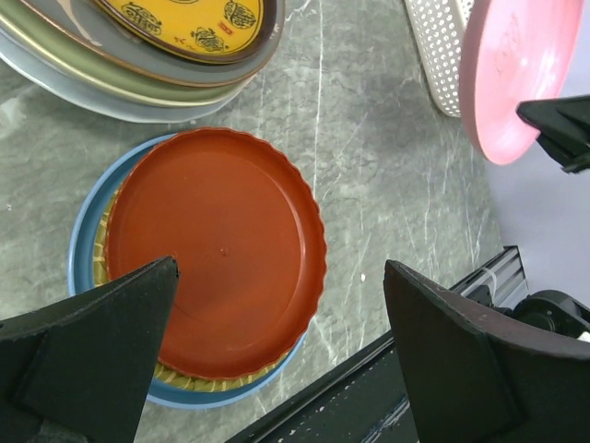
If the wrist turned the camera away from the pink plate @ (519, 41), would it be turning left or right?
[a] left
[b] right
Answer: [a]
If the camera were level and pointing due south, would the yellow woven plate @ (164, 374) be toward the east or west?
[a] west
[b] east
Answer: [b]
